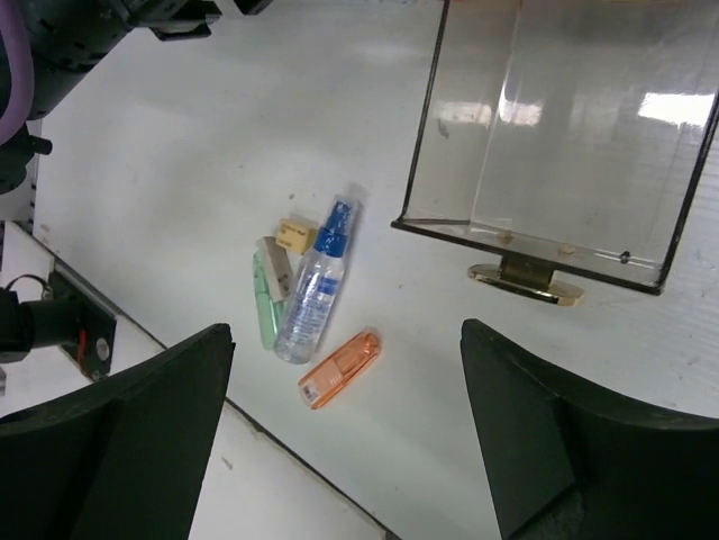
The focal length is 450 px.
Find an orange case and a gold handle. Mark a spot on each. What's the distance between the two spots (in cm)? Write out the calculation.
Orange case: at (339, 368), depth: about 33.2 cm
Gold handle: at (526, 281), depth: about 15.1 cm
Difference across the image: about 9.9 cm
Depth difference = 33.2 - 15.1 = 18.1 cm
Total distance = sqrt(difference across the image^2 + depth difference^2) = sqrt(9.9^2 + 18.1^2) = 20.6 cm
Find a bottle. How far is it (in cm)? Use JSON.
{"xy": [316, 288], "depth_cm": 32.7}
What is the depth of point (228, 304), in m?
0.42
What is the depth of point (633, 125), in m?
0.23
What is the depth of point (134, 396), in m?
0.09
